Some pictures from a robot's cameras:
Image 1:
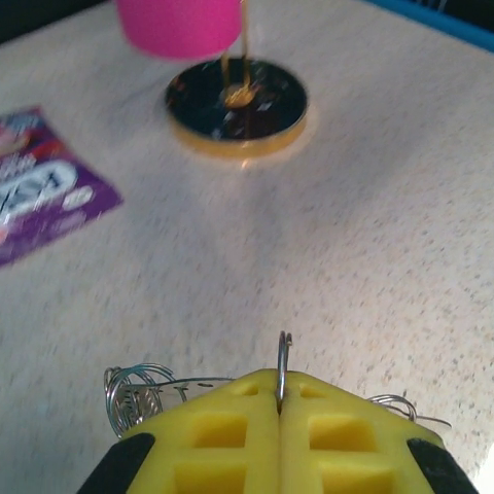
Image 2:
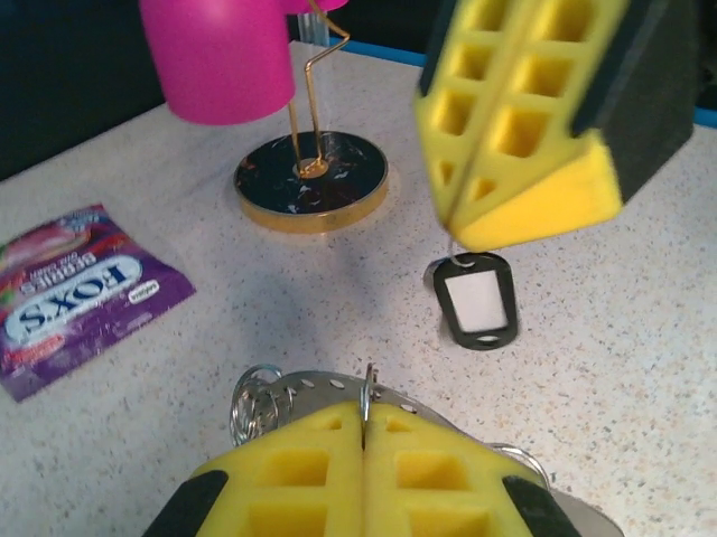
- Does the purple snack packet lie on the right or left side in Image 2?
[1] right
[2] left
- [2]
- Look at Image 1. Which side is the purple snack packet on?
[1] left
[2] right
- [1]
